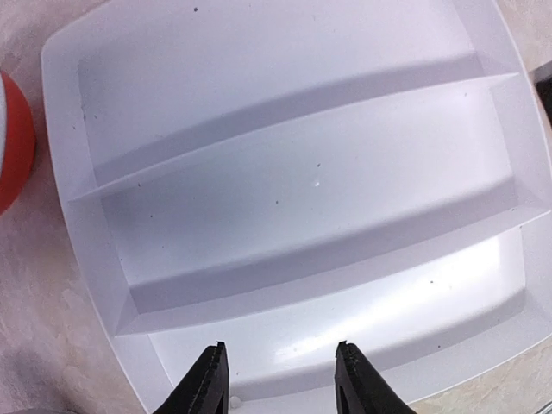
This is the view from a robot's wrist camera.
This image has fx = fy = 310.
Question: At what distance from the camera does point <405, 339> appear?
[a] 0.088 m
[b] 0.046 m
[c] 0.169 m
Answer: c

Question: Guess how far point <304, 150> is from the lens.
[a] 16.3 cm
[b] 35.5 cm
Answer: a

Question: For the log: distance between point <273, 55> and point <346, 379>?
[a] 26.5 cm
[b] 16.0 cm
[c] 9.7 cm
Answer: b

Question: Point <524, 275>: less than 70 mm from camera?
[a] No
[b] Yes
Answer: a

